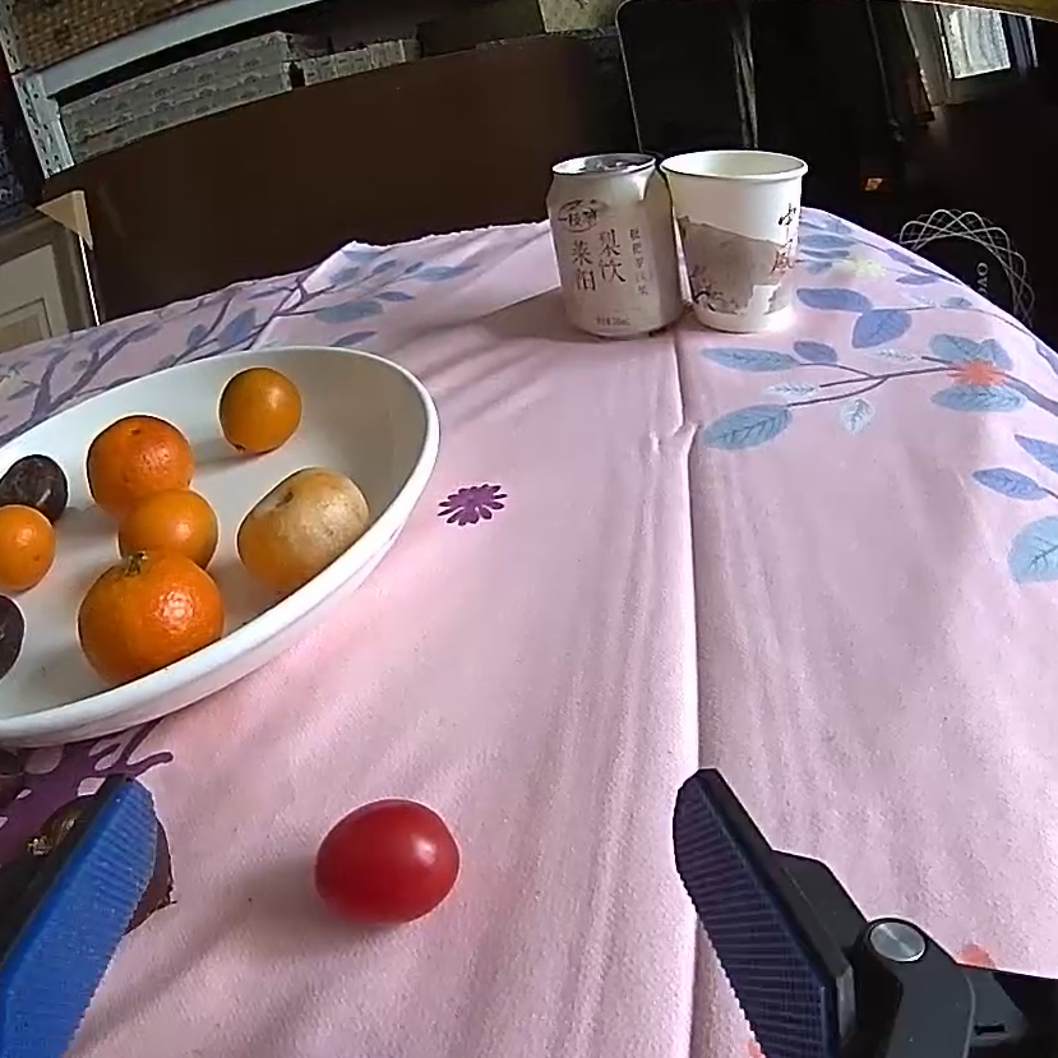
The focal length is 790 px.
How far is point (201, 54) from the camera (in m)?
0.999
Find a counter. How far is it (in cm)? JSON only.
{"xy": [924, 597], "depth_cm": 19.4}
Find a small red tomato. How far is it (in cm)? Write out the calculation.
Position in the image: (388, 859)
Endpoints: (314, 862), (461, 862)
Apparent span = 461 - 314 = 147 px
True span: about 3.2 cm
Depth = focal length * true span / apparent span = 790 * 3.2 / 147 = 17.2 cm
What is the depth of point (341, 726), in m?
0.221
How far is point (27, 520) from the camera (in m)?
0.293
